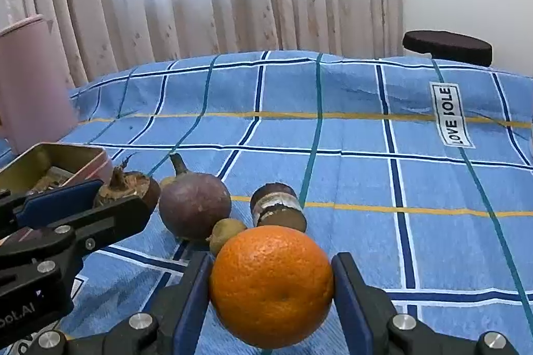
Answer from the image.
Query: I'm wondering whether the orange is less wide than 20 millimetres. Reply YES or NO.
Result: NO.
